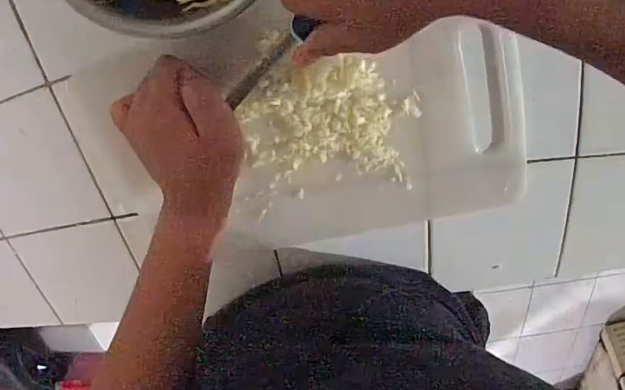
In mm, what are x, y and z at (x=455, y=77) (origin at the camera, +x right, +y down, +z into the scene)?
(120, -98, 374)

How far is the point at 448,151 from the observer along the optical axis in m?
0.413

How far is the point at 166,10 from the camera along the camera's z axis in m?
0.279

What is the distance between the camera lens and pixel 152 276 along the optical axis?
354mm

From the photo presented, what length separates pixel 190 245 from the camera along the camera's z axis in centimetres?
35.8

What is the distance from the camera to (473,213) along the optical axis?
45.0 cm

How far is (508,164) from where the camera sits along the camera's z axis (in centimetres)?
41.4

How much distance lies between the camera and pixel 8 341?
0.758 meters

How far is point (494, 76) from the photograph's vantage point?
37.3 cm

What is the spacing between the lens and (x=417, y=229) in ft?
1.516
